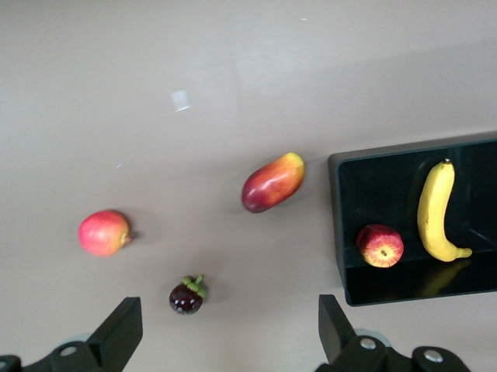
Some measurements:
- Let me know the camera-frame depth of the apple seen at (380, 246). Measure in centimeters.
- 48.8 cm
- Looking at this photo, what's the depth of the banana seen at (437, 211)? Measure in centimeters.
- 49.8 cm
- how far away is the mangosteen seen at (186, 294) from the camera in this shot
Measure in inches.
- 21.3 in
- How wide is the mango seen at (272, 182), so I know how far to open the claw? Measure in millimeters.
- 63 mm
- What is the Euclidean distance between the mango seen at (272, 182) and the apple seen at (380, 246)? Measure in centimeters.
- 20.6 cm
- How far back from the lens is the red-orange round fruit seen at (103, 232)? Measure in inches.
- 19.5 in
